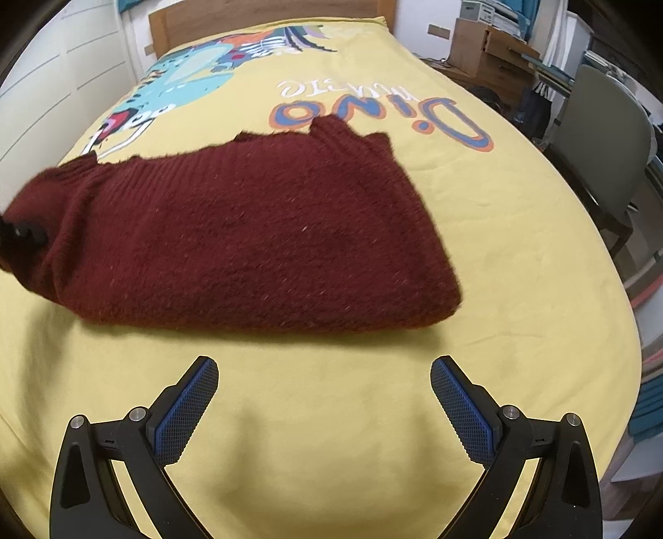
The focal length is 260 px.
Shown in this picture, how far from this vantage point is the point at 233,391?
0.494ft

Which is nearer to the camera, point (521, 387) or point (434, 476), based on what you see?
point (434, 476)

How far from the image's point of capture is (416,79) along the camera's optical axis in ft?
1.594

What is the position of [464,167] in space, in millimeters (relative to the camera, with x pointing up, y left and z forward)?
(142, -168, 258)

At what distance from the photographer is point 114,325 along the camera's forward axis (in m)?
0.165

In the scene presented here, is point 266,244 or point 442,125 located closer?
point 266,244

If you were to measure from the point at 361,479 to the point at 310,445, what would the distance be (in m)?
0.040

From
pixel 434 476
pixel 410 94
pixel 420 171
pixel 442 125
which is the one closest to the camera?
pixel 434 476

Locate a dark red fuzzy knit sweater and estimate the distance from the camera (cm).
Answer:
[248, 240], 17.5 cm

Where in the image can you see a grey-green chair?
(605,140)

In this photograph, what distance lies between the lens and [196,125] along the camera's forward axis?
32.2 cm

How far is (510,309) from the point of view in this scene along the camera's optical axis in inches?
6.94

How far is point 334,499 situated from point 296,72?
74.6cm

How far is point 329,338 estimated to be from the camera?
168 millimetres

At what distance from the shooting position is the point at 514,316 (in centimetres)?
17.3

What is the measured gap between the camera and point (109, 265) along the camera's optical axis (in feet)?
0.546

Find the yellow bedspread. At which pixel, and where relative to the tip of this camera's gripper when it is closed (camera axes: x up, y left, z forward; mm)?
(331, 435), offset (-57, -2, 9)

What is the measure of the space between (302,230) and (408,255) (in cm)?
7.5

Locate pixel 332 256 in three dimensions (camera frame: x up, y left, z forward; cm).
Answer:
(1.9, -0.3, 17.0)

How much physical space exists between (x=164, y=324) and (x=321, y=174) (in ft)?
0.573
